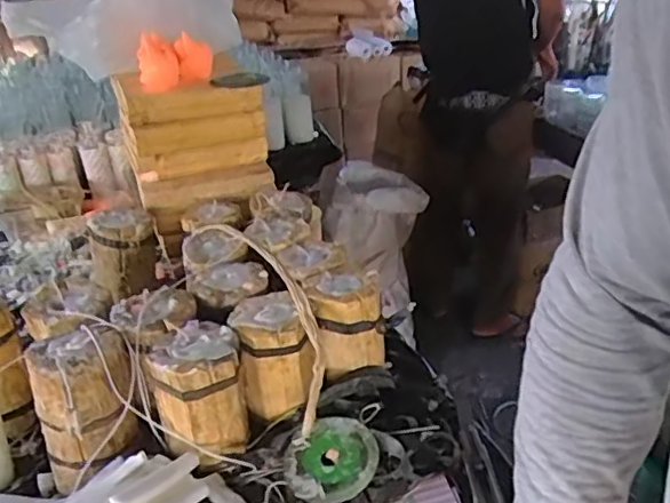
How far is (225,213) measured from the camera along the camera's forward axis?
36.60 inches

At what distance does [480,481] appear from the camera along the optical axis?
25.02 inches

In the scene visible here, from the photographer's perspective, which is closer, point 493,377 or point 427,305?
point 493,377

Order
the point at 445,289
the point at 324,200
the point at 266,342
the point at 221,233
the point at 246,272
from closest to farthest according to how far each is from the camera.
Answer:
the point at 266,342, the point at 246,272, the point at 221,233, the point at 324,200, the point at 445,289

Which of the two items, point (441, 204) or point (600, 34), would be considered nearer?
point (441, 204)

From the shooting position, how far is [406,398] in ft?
2.427

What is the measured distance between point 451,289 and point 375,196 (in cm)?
58.3

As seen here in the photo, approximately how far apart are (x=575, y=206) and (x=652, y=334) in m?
0.098

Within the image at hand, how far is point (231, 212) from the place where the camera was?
93.5 cm

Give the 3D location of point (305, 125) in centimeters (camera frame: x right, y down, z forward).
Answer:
(-7.3, -31.8, 162.9)

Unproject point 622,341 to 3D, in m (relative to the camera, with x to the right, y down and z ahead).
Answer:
(0.184, 0.058, 0.415)

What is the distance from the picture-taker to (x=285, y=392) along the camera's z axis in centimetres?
68.8

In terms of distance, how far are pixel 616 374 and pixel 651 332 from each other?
1.37 inches

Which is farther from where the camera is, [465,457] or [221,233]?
[221,233]

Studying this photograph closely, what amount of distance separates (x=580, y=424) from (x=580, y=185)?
0.512 ft

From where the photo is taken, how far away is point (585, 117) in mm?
1744

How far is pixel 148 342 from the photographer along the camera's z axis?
66.4 cm

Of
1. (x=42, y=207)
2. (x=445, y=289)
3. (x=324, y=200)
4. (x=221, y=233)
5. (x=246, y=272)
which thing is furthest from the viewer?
(x=445, y=289)

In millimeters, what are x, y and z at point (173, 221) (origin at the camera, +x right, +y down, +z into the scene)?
(-246, -46, 986)

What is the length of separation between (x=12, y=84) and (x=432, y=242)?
4.234 feet

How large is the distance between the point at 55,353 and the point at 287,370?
0.228m

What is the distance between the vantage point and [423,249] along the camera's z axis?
83.12 inches

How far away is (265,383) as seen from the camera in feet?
2.238
